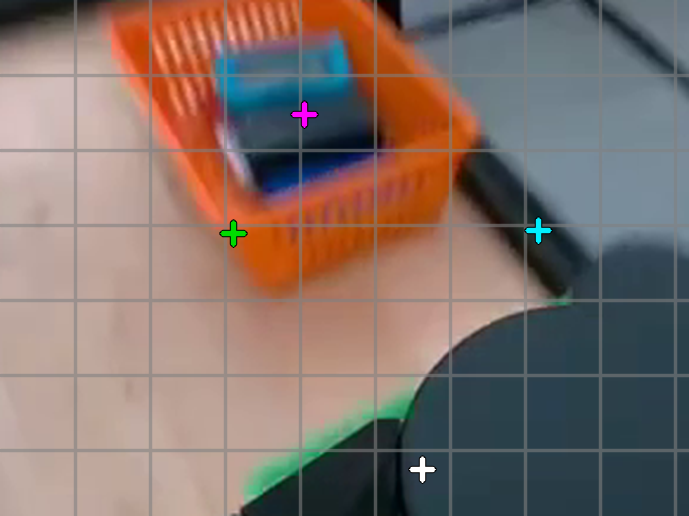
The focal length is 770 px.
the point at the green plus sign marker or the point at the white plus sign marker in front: The point at the white plus sign marker
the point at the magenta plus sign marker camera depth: 36.3 cm
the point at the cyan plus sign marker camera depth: 32.5 cm
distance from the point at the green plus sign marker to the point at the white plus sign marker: 21.3 cm
